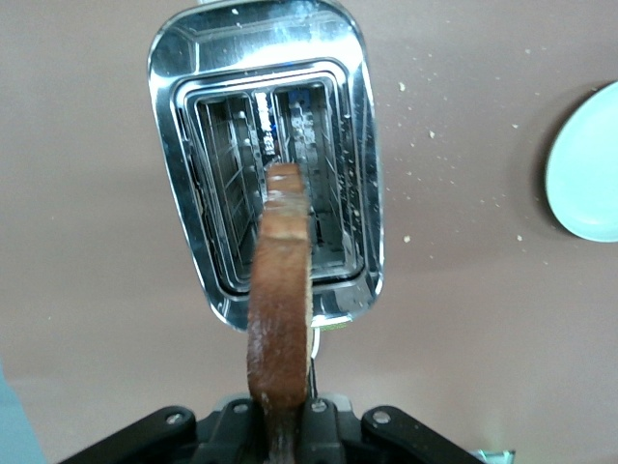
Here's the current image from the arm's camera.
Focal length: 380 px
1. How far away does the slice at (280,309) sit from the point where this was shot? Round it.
11 cm.
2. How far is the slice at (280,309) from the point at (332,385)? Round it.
50 cm.
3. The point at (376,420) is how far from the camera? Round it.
11 cm.
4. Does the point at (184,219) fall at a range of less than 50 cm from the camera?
Yep.
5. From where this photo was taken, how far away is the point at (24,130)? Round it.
42 cm.
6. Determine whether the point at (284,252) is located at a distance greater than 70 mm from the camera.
Yep.
